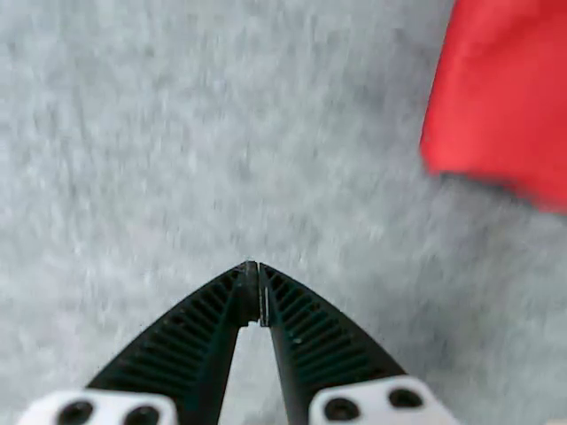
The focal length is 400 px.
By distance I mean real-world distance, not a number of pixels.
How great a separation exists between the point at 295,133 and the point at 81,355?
18.5 centimetres

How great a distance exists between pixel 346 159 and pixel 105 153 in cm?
12.5

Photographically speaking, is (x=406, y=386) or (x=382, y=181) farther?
(x=382, y=181)

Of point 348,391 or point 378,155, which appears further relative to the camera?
point 378,155

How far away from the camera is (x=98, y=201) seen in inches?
8.56

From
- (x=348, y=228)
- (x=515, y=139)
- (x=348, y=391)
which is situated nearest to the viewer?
(x=348, y=391)

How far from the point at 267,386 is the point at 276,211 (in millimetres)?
114

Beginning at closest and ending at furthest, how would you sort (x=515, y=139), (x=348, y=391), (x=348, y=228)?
(x=348, y=391) < (x=515, y=139) < (x=348, y=228)

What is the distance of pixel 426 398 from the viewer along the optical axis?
0.07 meters

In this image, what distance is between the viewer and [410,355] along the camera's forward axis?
24.7 centimetres

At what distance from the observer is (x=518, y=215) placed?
22.1 cm

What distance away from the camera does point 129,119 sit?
205 millimetres

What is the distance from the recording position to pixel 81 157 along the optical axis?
21.0 centimetres

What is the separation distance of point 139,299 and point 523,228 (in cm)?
22.0

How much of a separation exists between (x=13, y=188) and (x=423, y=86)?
0.22m

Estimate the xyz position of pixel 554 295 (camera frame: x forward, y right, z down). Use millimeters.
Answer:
(234, 164, 51)

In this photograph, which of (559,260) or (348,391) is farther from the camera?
(559,260)

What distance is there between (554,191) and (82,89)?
0.786 feet

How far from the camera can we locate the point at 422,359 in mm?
248

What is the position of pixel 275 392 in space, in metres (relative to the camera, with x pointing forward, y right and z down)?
(0.254, 0.002, 0.116)

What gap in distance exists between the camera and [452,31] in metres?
0.18

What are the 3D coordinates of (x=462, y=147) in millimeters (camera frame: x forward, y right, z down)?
(189, 89, -28)

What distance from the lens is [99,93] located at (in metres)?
0.20
